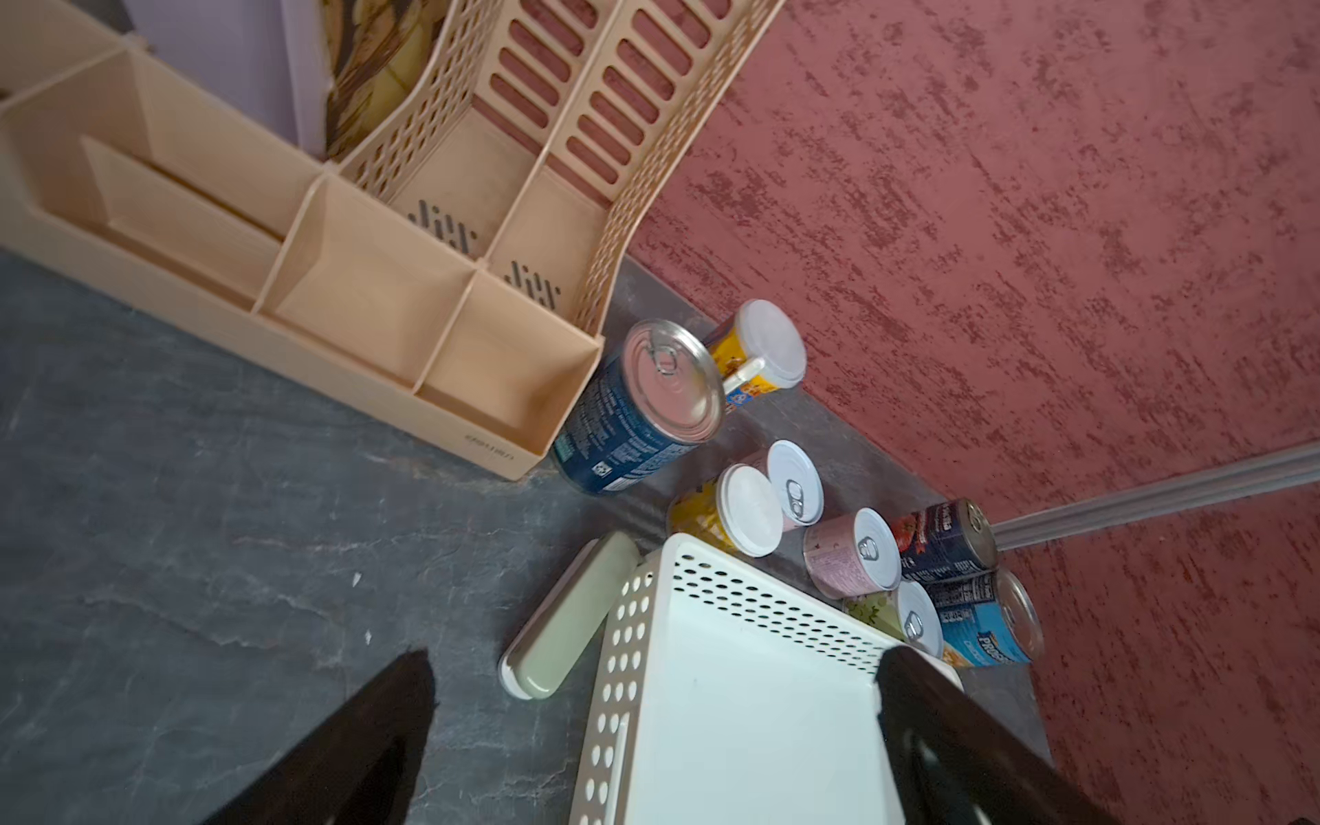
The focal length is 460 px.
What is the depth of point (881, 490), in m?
0.64
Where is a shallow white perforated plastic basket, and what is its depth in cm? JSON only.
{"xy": [735, 702], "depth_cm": 36.5}
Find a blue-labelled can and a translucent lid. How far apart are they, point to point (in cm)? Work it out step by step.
Blue-labelled can: pixel (648, 410), depth ≈ 28.0 cm
Translucent lid: pixel (767, 333), depth ≈ 32.9 cm
Difference in the image plane ≈ 9.8 cm
Depth difference = 32.9 - 28.0 = 4.9 cm
Distance = √(difference in the image plane² + depth difference²) = √(9.8² + 4.9²) = 11.0 cm
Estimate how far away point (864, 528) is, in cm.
46.5
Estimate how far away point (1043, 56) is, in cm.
35.2
